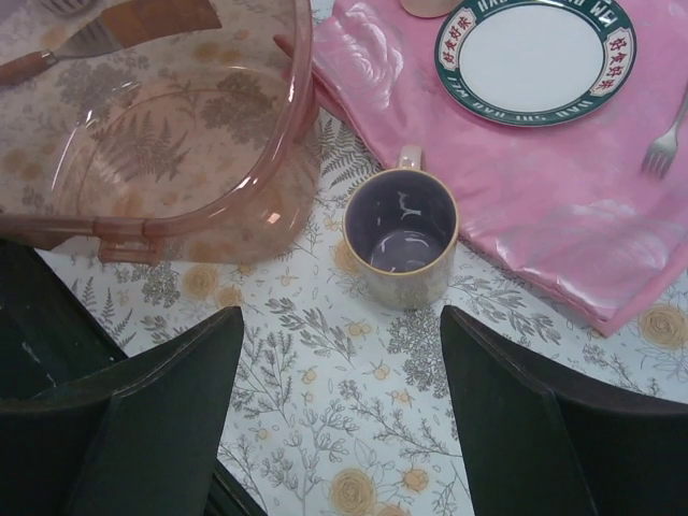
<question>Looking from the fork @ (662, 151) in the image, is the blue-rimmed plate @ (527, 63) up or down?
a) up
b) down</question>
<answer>a</answer>
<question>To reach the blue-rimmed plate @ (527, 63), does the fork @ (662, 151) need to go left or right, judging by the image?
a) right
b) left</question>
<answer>b</answer>
